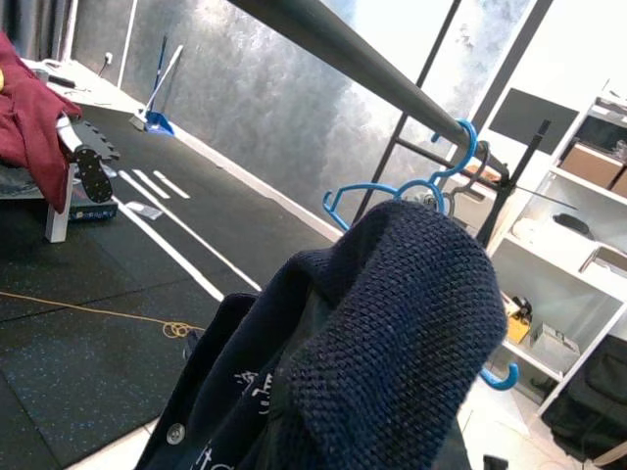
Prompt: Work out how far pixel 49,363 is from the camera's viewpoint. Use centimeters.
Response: 91.3 centimeters

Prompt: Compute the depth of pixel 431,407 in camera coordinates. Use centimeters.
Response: 6.9 centimeters

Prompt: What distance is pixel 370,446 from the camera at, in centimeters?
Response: 7.2 centimeters

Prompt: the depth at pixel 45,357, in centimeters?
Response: 92.1 centimeters

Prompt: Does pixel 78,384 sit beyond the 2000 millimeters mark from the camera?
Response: no

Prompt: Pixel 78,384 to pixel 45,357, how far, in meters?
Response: 0.107 meters

